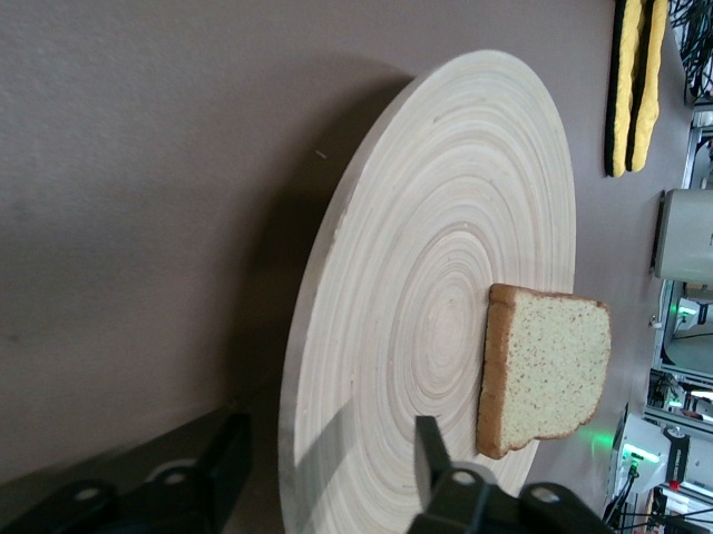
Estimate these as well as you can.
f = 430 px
- I need the actual distance from point (x=76, y=184) to point (x=655, y=280), not the on-screen one. Reply in plain English.
- About 1.491 metres, straight-line.
- Which is further off, point (x=23, y=316) or point (x=655, y=280)? Reply in plain English.
- It would be point (x=655, y=280).
- Point (x=536, y=504) is how far from the camera? Reply in plain English.
- 0.101 metres.
